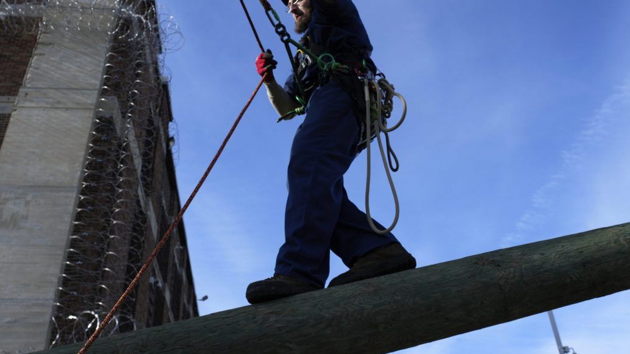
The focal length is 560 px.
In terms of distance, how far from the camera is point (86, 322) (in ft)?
30.8

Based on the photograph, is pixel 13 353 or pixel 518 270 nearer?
pixel 518 270

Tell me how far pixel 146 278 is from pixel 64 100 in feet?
14.7

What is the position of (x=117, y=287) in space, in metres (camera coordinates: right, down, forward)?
(-3.72, 2.09, 10.54)

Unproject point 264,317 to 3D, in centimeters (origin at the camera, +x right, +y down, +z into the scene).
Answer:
(-15, 42, 172)

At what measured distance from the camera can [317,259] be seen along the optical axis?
2463mm

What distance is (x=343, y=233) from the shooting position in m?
2.76

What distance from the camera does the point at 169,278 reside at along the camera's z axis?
18.0 m

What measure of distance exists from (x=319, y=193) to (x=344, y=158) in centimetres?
28

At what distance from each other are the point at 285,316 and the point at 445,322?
49 centimetres

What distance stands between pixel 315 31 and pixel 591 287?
207 centimetres

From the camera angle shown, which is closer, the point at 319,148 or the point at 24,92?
the point at 319,148

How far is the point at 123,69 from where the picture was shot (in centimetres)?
1240

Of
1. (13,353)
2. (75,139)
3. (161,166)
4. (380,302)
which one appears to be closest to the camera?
(380,302)

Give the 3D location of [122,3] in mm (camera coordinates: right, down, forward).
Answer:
(-4457, -4033, 12714)

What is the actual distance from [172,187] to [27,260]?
10.5 m

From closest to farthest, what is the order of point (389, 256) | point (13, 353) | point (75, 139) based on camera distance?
1. point (389, 256)
2. point (13, 353)
3. point (75, 139)

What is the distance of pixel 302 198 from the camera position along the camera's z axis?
2577 millimetres

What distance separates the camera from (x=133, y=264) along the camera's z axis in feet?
40.5

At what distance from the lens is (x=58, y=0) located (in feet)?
41.8

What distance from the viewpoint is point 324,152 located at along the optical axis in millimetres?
2710

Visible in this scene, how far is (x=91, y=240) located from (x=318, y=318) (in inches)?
374

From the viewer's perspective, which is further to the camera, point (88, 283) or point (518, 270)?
point (88, 283)
